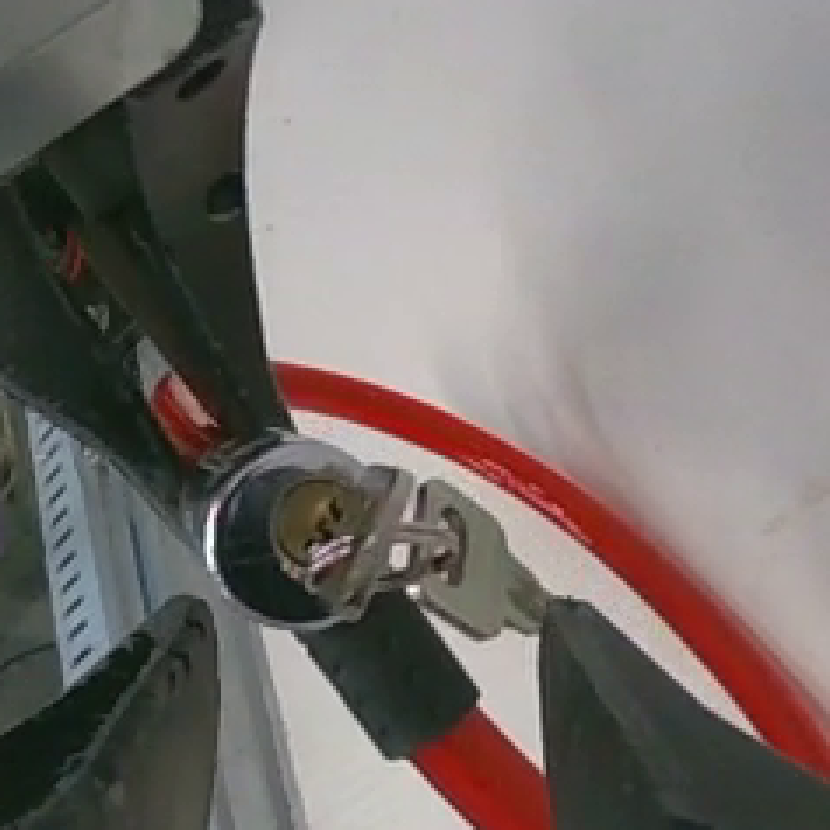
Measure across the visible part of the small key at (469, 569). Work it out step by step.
Actual span ≈ 1.4 cm
Edges: (430, 609), (502, 537)
Span in pixels = √((502 - 430)² + (609 - 537)²) = 102 px
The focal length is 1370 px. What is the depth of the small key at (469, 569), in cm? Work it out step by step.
Distance from the camera = focal length × actual span / span in pixels = 1370 × 1.4 / 102 = 18.8 cm
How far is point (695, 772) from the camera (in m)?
0.09
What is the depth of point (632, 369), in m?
0.38
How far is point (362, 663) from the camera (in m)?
0.19
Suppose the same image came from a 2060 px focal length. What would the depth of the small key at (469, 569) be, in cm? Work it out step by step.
Distance from the camera = focal length × actual span / span in pixels = 2060 × 1.4 / 102 = 28.3 cm
